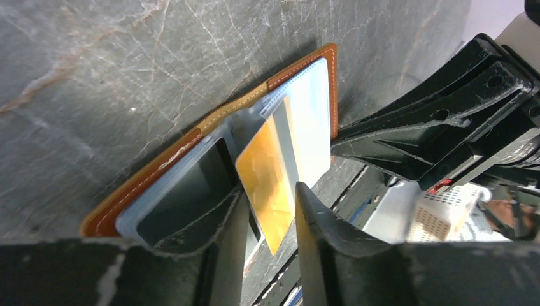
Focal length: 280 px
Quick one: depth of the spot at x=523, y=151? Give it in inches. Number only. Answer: 7.6
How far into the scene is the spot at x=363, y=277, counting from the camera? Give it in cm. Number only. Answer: 4.2
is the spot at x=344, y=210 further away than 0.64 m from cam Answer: no
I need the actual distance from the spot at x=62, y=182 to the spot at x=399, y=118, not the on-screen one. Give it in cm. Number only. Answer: 19.3
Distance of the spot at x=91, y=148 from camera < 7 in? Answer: yes
